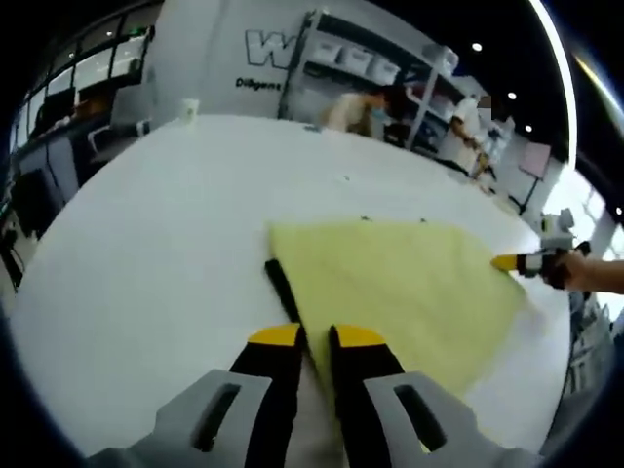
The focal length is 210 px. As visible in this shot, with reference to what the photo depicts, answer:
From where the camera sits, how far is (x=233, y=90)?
1792 millimetres

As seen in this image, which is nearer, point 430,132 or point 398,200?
point 398,200

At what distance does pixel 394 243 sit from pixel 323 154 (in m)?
0.323

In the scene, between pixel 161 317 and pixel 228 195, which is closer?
pixel 161 317

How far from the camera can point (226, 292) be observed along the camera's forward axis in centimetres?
14.1

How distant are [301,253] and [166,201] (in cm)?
17.7

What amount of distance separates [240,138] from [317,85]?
2.267 meters

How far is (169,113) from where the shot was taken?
4.754 feet

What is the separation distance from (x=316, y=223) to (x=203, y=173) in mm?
191

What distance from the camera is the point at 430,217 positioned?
1.166 feet

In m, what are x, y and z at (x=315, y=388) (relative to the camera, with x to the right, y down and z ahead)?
(-0.001, 0.094, 0.102)

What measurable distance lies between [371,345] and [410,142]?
2695 mm

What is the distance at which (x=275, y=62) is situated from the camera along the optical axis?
1.733 meters

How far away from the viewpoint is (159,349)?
8.9 centimetres

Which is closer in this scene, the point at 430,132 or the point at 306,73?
the point at 306,73

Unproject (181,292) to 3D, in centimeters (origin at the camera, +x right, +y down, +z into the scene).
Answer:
(-10.1, 4.3, 12.7)

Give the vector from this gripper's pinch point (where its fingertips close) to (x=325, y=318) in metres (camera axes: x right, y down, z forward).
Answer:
(0.009, 0.006, 0.008)

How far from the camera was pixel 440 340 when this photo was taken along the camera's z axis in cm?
13.6

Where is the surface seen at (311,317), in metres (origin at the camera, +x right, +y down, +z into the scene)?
(-0.003, 0.056, 0.132)

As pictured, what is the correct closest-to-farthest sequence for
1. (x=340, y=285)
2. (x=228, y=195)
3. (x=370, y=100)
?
(x=340, y=285)
(x=228, y=195)
(x=370, y=100)

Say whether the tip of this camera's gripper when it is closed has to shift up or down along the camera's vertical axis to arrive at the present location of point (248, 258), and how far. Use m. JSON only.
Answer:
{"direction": "up", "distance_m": 0.030}

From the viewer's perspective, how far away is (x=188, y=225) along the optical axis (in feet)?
0.593

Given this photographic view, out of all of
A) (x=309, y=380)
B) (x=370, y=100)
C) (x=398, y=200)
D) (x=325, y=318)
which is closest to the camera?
(x=309, y=380)

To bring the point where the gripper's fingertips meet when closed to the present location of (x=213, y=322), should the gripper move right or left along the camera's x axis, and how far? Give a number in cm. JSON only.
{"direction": "left", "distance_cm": 6.7}

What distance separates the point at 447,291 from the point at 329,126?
3.606 ft

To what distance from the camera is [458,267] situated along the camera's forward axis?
0.762 ft

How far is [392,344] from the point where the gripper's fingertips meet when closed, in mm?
64
